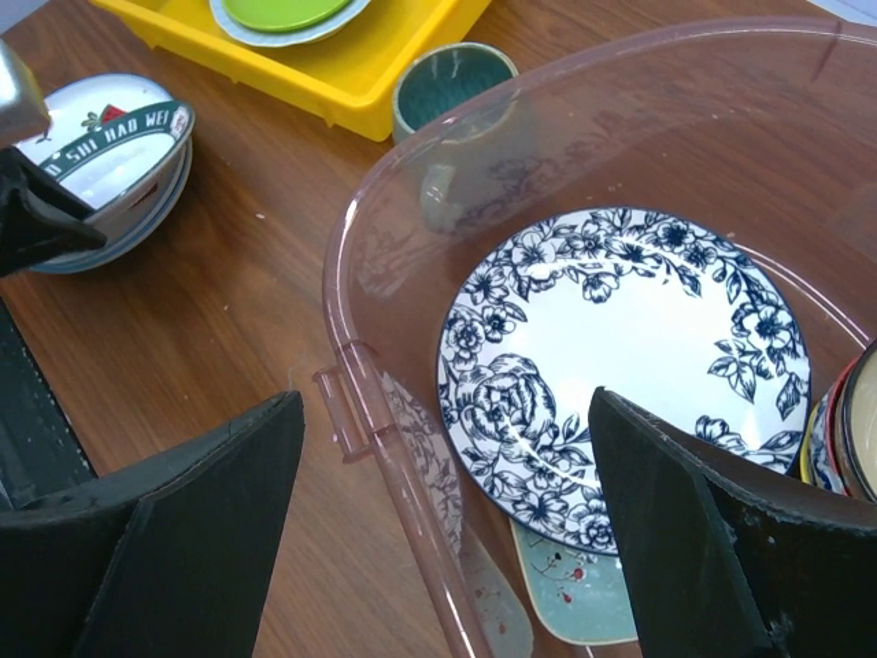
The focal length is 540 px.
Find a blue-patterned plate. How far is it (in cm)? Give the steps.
Pixel: (635, 302)
Endpoints: (454, 447), (778, 291)
Span in pixels = √((778 - 454)² + (447 - 291)²) = 360 px
Actual span ≈ 21.4 cm
Depth = focal length × actual span / span in pixels = 540 × 21.4 / 360 = 32.1 cm
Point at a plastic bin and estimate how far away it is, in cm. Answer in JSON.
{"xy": [735, 126], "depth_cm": 30.8}
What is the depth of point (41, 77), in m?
0.58
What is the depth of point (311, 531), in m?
0.37
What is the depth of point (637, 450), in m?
0.11
